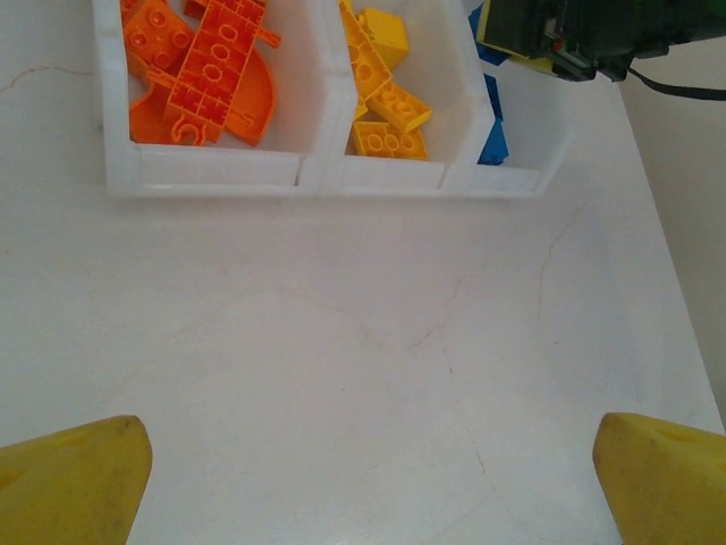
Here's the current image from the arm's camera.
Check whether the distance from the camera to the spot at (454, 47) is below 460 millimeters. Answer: yes
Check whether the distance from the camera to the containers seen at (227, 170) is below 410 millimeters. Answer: yes
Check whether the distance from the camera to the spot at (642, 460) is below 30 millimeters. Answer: no
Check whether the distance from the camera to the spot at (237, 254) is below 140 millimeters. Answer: no
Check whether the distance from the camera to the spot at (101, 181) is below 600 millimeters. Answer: yes
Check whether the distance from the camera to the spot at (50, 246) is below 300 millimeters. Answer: yes
